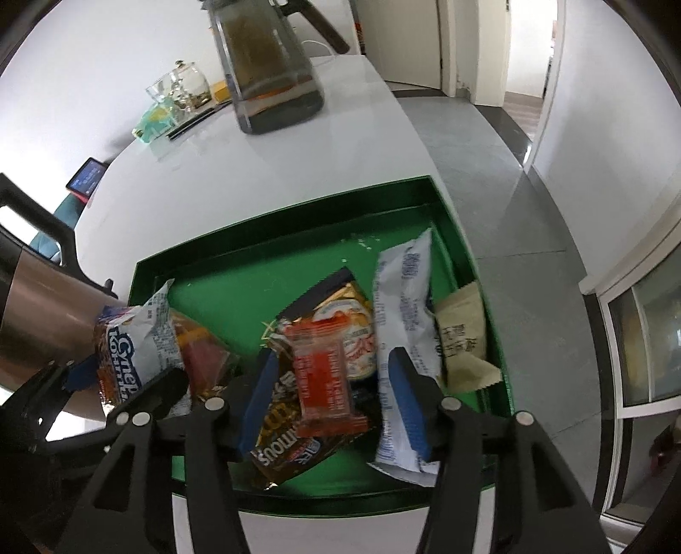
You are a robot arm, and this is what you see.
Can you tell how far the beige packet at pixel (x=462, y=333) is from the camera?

About 13.9 cm.

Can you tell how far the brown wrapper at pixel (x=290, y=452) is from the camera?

About 12.2 cm.

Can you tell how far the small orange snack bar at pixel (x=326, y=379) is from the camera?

About 12.9 cm.

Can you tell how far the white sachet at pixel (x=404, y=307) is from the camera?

About 15.1 cm.

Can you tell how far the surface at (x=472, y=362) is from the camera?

About 13.2 cm.

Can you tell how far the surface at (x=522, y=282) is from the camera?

About 88.0 cm.

